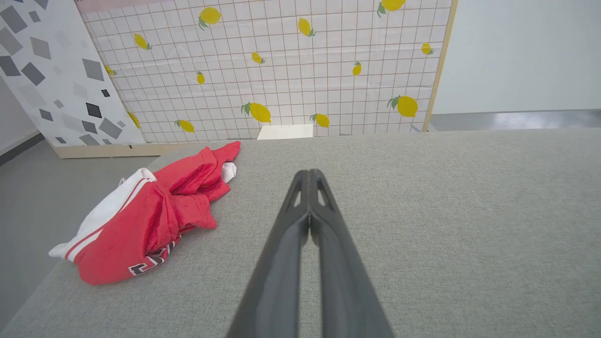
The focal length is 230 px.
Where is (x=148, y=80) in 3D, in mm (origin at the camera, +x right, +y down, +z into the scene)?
(-607, -314, 897)

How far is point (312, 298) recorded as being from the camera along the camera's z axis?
0.665ft

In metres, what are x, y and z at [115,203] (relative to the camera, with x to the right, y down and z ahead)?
(-0.222, 0.053, 0.266)

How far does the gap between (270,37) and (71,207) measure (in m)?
1.062

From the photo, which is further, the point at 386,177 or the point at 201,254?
the point at 386,177

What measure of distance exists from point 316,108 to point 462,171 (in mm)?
667

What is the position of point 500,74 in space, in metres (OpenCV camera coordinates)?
(0.887, -0.376, 0.978)

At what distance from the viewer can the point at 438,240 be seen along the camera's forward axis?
0.235 meters

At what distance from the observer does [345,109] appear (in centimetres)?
92.2

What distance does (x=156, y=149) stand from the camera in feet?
3.625

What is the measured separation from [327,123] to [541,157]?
69.5 cm

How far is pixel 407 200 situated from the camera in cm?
28.3

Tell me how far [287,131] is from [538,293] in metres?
0.836

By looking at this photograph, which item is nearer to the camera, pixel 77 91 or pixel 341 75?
pixel 341 75

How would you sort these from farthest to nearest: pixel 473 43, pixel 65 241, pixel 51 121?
pixel 51 121
pixel 473 43
pixel 65 241

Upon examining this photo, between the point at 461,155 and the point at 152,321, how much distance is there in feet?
1.472

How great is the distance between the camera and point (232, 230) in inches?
10.70

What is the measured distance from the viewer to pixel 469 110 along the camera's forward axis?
1.084 m

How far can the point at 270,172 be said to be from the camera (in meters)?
0.356

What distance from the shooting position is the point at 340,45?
0.785 meters

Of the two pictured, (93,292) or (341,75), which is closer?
(93,292)

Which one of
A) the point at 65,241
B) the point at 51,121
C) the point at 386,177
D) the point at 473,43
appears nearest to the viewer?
the point at 386,177

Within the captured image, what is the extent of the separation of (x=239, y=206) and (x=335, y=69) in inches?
27.29
